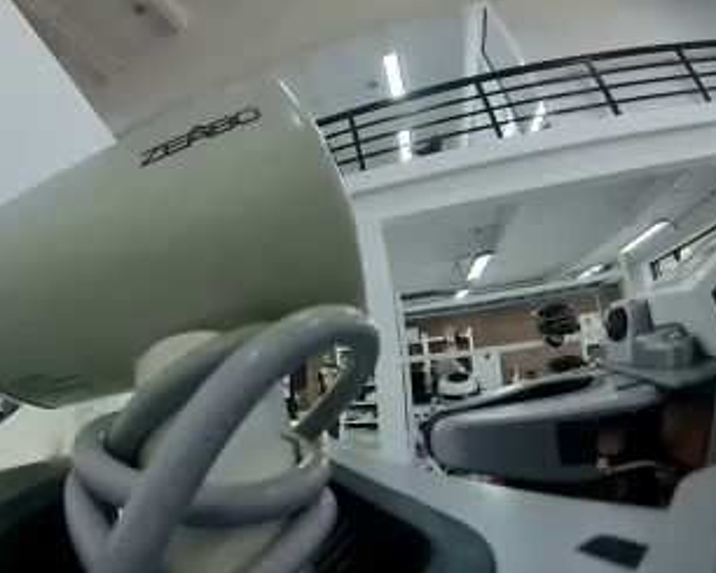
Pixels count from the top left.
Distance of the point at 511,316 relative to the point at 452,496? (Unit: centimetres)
563.9 centimetres
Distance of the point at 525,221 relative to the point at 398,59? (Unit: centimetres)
279.8 centimetres
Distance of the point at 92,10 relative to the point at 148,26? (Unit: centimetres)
81.6 centimetres
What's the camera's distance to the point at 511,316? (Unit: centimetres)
528.6 centimetres
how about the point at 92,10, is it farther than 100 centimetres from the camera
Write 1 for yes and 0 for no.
1
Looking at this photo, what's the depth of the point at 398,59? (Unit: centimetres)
471.0 centimetres
